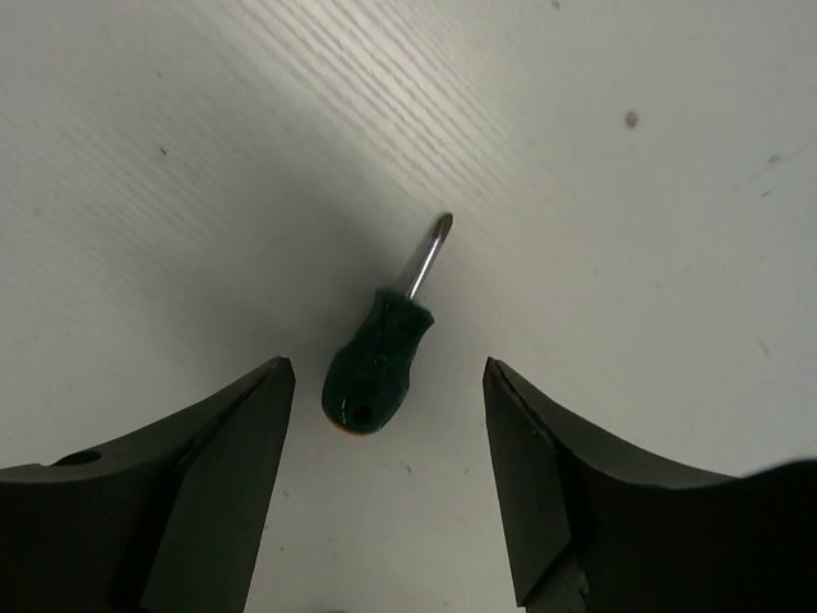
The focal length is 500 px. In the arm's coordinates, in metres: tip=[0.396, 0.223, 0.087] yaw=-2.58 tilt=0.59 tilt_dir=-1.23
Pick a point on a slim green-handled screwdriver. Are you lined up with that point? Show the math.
Slim green-handled screwdriver: at (367, 377)
Spot straight below the gripper: (373, 312)
Gap right in the image ≈ -0.004 m
Gap up in the image ≈ -0.023 m
Image right, in the arm's axes = (cos(yaw), sin(yaw)) = (cos(-2.58), sin(-2.58)) = (-0.846, -0.533)
Image up, in the arm's axes = (-sin(yaw), cos(yaw)) = (0.533, -0.846)
Move = gap right × image right + gap up × image up = -0.004 × (-0.846, -0.533) + (-0.023) × (0.533, -0.846) = (-0.009, 0.022) m
Goal = tip + move = (0.396, 0.223) + (-0.009, 0.022) = (0.387, 0.245) m
Distance to move = √((-0.009)² + 0.022²) = 0.024 m
Lined up (within 0.02 m)? 0.024 ≥ 0.02, so no
